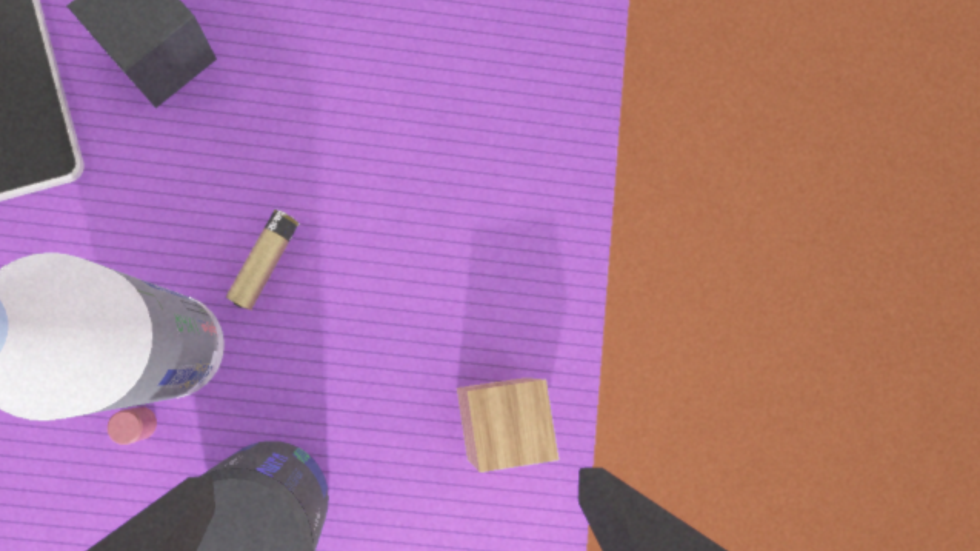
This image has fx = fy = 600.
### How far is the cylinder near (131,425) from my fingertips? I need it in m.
approx. 0.282 meters

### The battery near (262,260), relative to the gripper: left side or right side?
left

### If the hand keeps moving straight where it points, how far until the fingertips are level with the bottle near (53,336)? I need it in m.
approx. 0.090 meters

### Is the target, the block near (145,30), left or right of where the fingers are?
left

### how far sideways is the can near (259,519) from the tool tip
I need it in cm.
left 6.2 centimeters

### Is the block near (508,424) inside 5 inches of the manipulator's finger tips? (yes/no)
no

